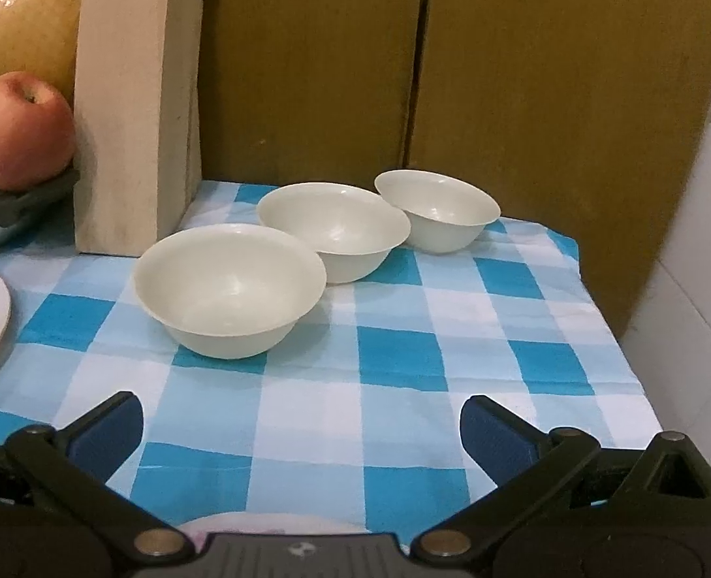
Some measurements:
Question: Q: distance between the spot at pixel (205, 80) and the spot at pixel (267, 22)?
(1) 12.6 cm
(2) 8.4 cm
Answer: (2)

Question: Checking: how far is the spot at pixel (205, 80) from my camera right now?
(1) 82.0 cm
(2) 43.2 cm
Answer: (2)

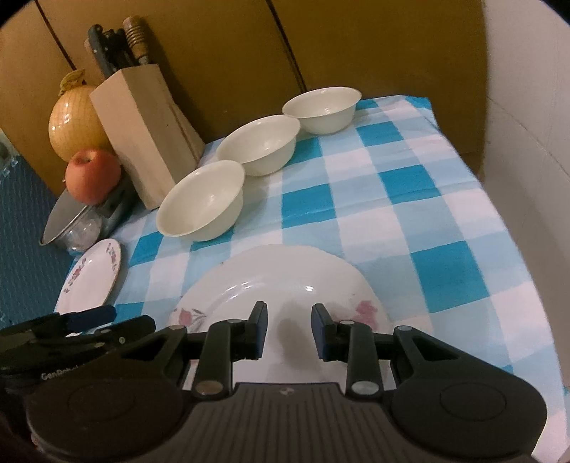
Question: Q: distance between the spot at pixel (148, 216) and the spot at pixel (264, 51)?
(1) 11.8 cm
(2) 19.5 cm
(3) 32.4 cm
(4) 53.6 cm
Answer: (3)

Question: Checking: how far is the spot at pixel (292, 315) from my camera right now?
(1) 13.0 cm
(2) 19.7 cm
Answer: (2)

